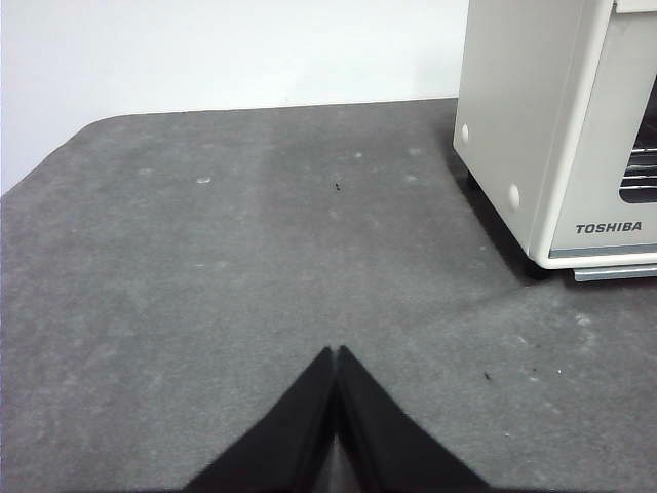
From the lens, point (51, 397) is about 263 mm away.
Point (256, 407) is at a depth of 252 mm.
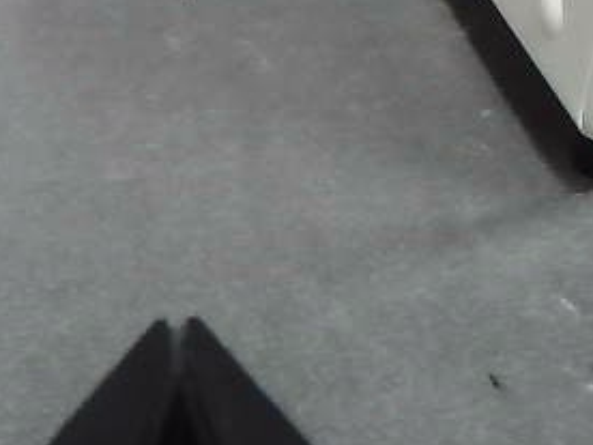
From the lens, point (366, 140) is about 361 mm away.
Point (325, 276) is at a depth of 306 mm.
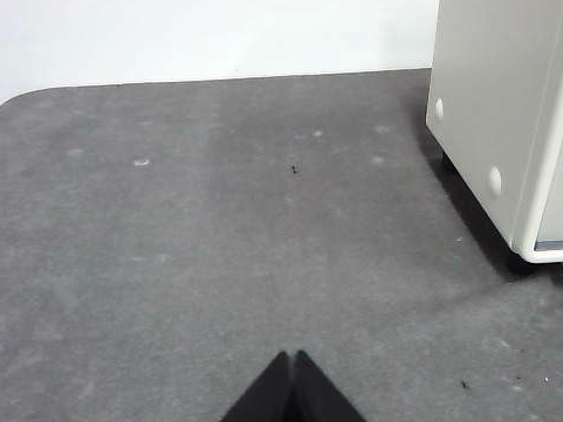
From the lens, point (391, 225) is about 387 mm away.
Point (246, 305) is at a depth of 318 mm.
